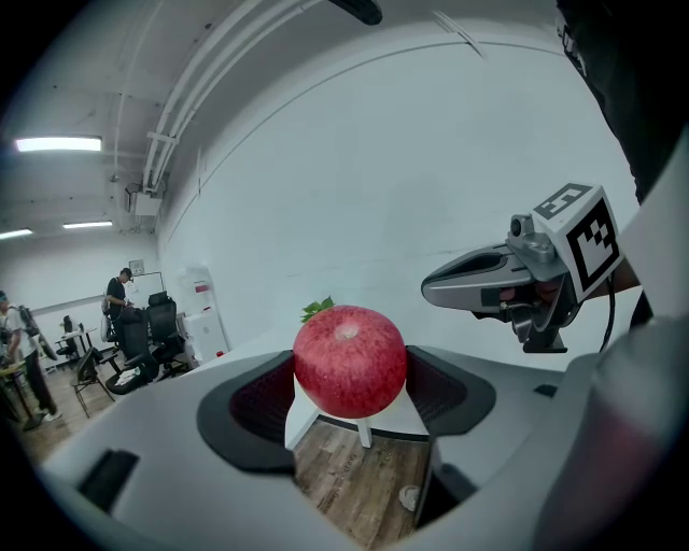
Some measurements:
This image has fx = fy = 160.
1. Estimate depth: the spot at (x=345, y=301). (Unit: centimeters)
70.6 cm
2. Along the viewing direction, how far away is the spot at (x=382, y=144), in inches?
21.9 in
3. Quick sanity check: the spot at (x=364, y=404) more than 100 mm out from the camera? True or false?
False
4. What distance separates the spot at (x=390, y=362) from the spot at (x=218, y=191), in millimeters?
1753 mm
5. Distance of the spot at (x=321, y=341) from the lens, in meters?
0.077 m
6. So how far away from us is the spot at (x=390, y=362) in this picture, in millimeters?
72 mm
